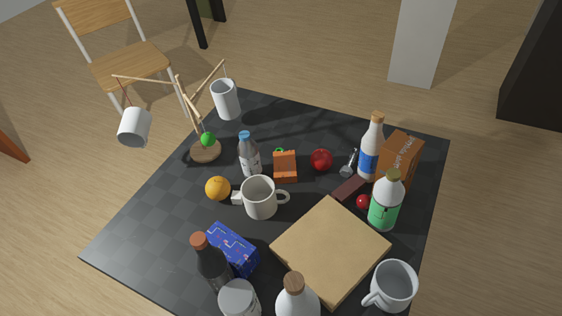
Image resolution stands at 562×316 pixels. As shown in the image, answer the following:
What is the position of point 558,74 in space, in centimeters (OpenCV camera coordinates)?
(151.7, -45.8, 180.1)

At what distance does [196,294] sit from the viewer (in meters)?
0.767

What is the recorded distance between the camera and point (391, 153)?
74.3cm

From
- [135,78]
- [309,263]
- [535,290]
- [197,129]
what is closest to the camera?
[309,263]

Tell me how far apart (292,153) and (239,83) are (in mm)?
1807

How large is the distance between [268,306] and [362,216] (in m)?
0.328

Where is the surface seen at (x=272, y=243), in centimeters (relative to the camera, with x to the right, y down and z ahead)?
(-2.1, 20.9, 80.4)

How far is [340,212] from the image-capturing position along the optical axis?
0.845 meters

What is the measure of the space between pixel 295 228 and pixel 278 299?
0.933ft

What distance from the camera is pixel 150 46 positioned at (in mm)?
2243

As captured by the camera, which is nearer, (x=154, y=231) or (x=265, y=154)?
(x=154, y=231)

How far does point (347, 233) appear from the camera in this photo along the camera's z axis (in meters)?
0.804

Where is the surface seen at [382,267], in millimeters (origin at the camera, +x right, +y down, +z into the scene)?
(223, 240, 723)

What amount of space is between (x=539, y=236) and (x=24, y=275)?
2603 millimetres

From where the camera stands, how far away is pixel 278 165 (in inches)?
37.91

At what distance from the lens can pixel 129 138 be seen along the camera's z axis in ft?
3.113

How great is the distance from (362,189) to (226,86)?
1.752 feet

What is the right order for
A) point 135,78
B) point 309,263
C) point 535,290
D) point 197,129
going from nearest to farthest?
point 309,263 → point 135,78 → point 197,129 → point 535,290

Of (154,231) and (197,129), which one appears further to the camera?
(197,129)

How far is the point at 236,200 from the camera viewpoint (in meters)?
0.906

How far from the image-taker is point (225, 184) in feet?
2.969

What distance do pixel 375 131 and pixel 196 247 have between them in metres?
0.491

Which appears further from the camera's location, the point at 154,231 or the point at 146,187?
the point at 146,187
